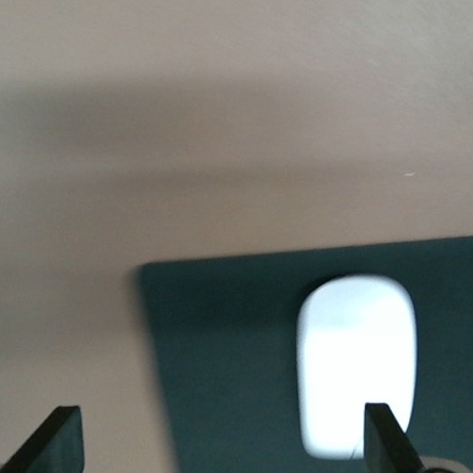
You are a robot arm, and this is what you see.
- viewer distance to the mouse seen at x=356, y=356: 26.9 centimeters.
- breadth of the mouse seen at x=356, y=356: 6.7 centimeters.
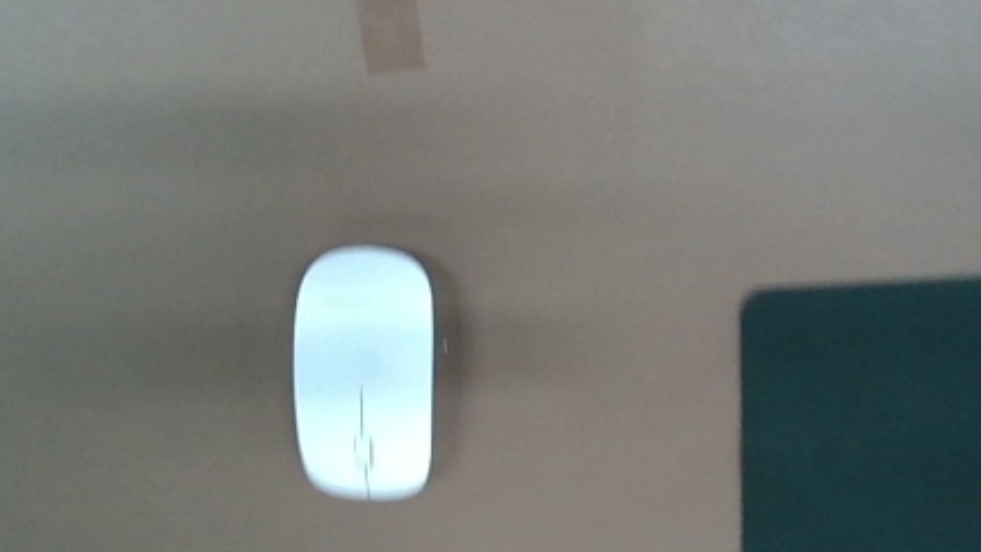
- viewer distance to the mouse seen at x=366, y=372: 38.1 centimeters.
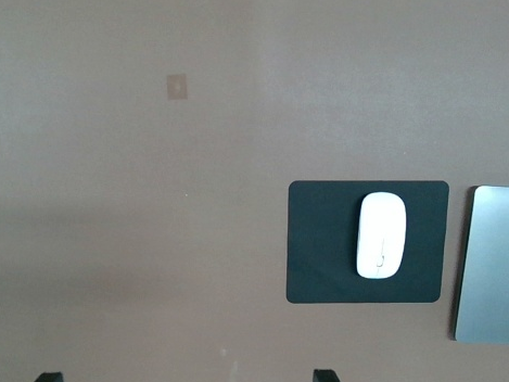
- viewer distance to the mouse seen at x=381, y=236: 54.2 centimeters.
